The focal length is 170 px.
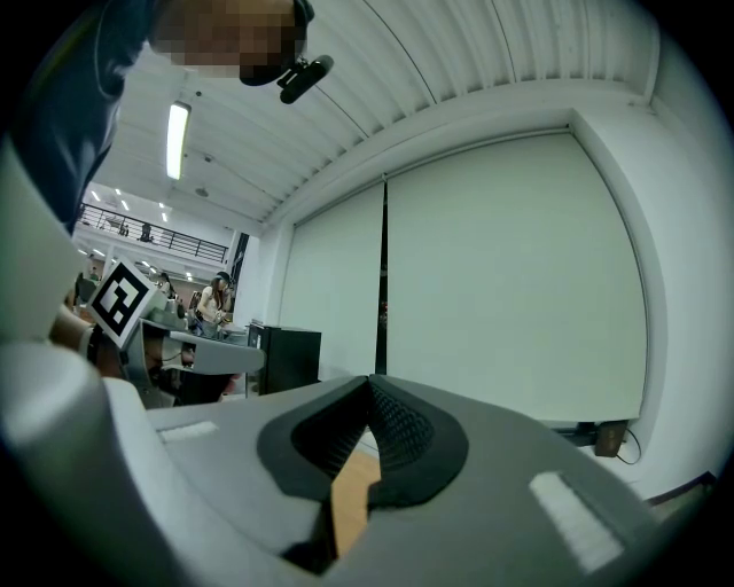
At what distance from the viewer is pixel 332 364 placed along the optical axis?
1.563 m

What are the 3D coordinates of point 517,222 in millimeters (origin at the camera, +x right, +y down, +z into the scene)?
(908, -412, 835)

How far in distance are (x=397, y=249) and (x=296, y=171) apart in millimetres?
1773

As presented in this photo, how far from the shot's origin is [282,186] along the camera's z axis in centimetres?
217.1

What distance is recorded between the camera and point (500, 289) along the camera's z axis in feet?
2.848

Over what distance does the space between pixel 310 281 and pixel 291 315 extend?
0.551m

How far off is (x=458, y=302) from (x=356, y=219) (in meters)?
1.291

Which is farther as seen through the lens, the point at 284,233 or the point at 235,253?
the point at 235,253

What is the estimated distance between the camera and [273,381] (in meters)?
0.871

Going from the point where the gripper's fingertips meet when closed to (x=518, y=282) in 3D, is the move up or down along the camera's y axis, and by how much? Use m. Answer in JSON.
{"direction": "up", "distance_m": 0.095}

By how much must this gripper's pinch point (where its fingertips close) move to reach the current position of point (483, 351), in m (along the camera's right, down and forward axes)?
(0.667, 0.304, 0.767)

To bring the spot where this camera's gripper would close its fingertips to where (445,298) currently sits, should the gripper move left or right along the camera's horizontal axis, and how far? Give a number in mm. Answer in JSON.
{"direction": "right", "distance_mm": 500}

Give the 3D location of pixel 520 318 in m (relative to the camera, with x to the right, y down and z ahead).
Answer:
(0.825, 0.154, 0.772)

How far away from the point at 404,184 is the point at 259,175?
198.2cm

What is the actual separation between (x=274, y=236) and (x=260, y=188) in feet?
2.605

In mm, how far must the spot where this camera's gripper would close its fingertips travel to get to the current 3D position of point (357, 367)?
1419

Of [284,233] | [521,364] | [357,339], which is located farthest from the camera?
[284,233]

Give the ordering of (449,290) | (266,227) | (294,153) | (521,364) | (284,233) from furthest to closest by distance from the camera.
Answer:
1. (266,227)
2. (284,233)
3. (294,153)
4. (449,290)
5. (521,364)

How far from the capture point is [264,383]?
833 mm

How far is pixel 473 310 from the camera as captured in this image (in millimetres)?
955

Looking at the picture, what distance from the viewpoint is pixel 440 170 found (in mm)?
1225

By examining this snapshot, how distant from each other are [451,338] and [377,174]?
5.488 ft

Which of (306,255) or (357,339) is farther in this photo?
(306,255)

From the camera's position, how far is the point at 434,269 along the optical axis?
1156mm

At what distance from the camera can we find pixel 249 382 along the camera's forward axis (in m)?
0.955

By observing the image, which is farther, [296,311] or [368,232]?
[296,311]

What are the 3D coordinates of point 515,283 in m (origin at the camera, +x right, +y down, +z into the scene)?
(0.827, -0.036, 0.816)
